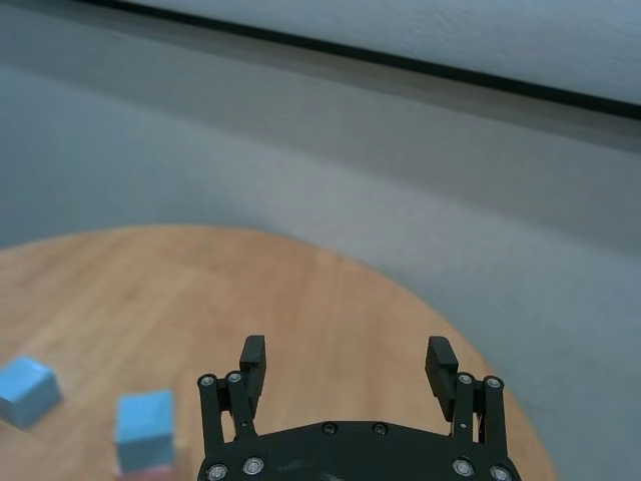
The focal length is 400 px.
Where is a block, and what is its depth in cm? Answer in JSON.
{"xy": [30, 391], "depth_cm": 26.3}
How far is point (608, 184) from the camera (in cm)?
36.9
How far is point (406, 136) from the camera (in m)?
0.429
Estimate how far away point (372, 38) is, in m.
0.384
